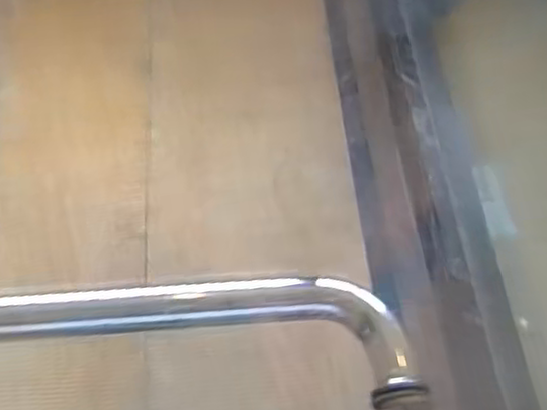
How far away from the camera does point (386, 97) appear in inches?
64.77

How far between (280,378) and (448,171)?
0.507m

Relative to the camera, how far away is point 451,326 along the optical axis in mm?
1322

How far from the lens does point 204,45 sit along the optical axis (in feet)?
5.612

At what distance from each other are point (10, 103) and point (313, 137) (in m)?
0.670

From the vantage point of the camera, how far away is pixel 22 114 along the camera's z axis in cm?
156.8

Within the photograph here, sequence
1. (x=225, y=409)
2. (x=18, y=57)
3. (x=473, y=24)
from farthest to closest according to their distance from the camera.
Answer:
(x=473, y=24) → (x=18, y=57) → (x=225, y=409)

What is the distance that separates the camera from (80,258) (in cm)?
138.1

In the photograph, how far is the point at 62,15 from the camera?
1.730 m

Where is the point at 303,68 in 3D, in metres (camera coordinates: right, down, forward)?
(0.071, -0.319, 1.687)

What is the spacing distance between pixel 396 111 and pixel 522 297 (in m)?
0.981

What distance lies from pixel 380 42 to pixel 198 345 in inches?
33.97

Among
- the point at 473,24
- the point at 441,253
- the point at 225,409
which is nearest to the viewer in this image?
the point at 225,409

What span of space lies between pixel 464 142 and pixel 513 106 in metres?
0.918

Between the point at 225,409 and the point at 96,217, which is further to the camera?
the point at 96,217

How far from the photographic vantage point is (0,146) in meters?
1.518

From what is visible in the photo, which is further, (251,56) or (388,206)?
(251,56)

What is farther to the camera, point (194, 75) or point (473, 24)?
point (473, 24)

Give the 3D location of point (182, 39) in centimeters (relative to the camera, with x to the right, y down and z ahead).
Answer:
(-21.6, -39.2, 171.4)

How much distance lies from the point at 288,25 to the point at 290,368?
2.855ft

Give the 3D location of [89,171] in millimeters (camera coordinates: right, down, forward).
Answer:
(-380, -70, 1490)

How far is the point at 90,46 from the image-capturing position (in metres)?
1.685

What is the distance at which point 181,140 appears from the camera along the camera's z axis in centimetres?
155.0
